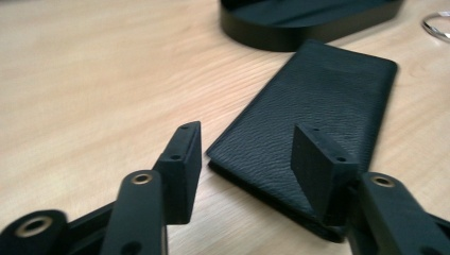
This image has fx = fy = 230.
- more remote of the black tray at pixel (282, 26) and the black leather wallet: the black tray
